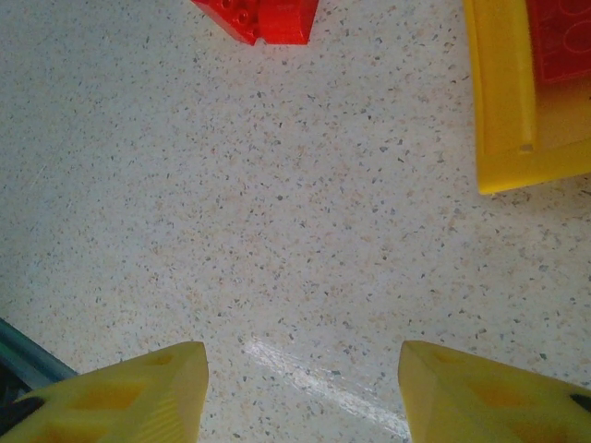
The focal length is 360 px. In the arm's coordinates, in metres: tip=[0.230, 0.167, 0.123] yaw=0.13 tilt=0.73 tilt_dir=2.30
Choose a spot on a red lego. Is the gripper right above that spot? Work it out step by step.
Red lego: at (268, 17)
Spot straight below the gripper: (398, 312)
Error right in the image: about -0.065 m
Error up in the image: about 0.181 m
Image right, in the arm's axes = (cos(yaw), sin(yaw)) = (cos(0.13), sin(0.13)) = (0.992, 0.130)
Image up, in the arm's axes = (-sin(yaw), cos(yaw)) = (-0.130, 0.992)
Move = error right * image right + error up * image up = -0.065 * (0.992, 0.130) + 0.181 * (-0.130, 0.992) = (-0.088, 0.171) m
Goal = tip + move = (0.230, 0.167) + (-0.088, 0.171) = (0.142, 0.338) m
Length of the move = sqrt((-0.088)^2 + 0.171^2) = 0.192 m
Lined up (within 0.02 m)? 0.192 >= 0.02, so no
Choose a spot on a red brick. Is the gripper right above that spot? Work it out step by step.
Red brick: at (561, 41)
Spot straight below the gripper: (398, 312)
Error right in the image: about 0.079 m
Error up in the image: about 0.115 m
Image right, in the arm's axes = (cos(yaw), sin(yaw)) = (cos(0.13), sin(0.13)) = (0.992, 0.130)
Image up, in the arm's axes = (-sin(yaw), cos(yaw)) = (-0.130, 0.992)
Move = error right * image right + error up * image up = 0.079 * (0.992, 0.130) + 0.115 * (-0.130, 0.992) = (0.063, 0.124) m
Goal = tip + move = (0.230, 0.167) + (0.063, 0.124) = (0.293, 0.291) m
Length of the move = sqrt(0.063^2 + 0.124^2) = 0.139 m
Lined up (within 0.02 m)? 0.139 >= 0.02, so no
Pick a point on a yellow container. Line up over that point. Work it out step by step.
Yellow container: at (503, 101)
Spot straight below the gripper: (398, 312)
Error right in the image: about 0.055 m
Error up in the image: about 0.089 m
Image right, in the arm's axes = (cos(yaw), sin(yaw)) = (cos(0.13), sin(0.13)) = (0.992, 0.130)
Image up, in the arm's axes = (-sin(yaw), cos(yaw)) = (-0.130, 0.992)
Move = error right * image right + error up * image up = 0.055 * (0.992, 0.130) + 0.089 * (-0.130, 0.992) = (0.043, 0.095) m
Goal = tip + move = (0.230, 0.167) + (0.043, 0.095) = (0.273, 0.262) m
Length of the move = sqrt(0.043^2 + 0.095^2) = 0.104 m
Lined up before moving (within 0.02 m)? 0.104 >= 0.02, so no
